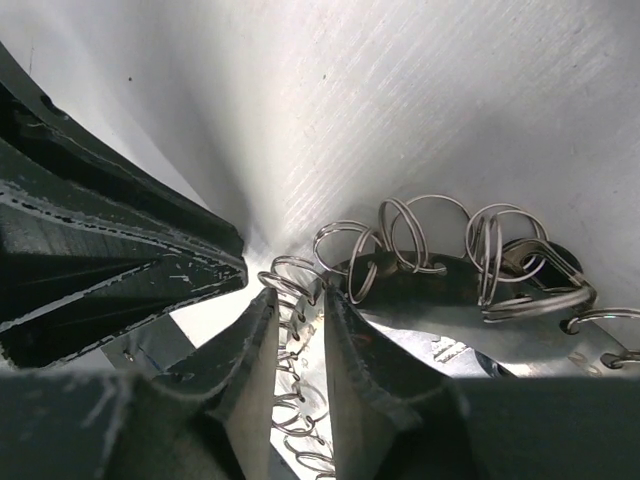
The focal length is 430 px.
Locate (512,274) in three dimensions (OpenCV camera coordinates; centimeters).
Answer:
(4.8, 0.9, 10.9)

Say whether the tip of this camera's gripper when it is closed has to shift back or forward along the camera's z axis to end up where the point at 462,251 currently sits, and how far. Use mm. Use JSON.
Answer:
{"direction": "back", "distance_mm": 32}

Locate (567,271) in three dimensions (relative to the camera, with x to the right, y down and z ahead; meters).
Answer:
(0.058, 0.007, 0.103)

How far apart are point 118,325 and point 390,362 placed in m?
0.099

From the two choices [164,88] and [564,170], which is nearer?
[564,170]

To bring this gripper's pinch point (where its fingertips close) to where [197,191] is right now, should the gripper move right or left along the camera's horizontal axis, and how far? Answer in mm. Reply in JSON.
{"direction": "left", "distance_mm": 43}

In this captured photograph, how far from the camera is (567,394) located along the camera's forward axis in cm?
3.2

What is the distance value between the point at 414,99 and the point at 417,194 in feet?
0.083

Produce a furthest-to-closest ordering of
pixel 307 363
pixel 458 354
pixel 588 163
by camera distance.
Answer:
pixel 307 363 → pixel 458 354 → pixel 588 163

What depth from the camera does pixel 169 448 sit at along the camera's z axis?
4.0cm

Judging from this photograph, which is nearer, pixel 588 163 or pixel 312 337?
pixel 588 163

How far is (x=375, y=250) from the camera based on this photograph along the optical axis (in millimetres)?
132

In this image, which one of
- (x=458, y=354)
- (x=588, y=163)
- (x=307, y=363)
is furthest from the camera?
(x=307, y=363)

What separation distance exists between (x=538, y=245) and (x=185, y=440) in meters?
0.092

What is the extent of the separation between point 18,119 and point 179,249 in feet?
0.187

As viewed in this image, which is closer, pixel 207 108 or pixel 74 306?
pixel 74 306

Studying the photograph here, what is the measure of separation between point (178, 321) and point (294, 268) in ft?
0.352

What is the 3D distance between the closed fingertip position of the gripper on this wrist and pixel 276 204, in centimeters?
3.2

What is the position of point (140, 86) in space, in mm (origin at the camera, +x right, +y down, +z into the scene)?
(-74, -63, 171)

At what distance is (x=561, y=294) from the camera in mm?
102

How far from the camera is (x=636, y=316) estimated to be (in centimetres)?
9.9

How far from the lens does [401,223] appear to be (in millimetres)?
124

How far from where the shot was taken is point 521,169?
0.336 feet

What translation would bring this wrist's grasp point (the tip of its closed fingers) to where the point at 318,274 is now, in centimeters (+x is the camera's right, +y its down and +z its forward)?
(0.8, -0.6, 0.1)

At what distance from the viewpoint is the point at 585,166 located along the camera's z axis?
0.095 m

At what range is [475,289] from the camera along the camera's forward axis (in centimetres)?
11.5

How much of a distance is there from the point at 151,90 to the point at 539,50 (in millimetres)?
139
